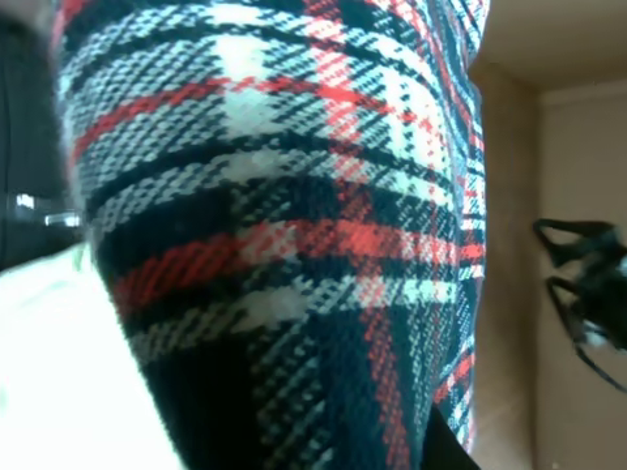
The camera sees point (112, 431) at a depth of 10 inches.
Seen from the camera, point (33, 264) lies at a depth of 10 inches.
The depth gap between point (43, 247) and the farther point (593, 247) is 5 inches.
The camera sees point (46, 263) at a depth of 10 inches.
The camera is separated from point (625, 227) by 29 inches.
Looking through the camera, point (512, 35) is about 24 inches away.
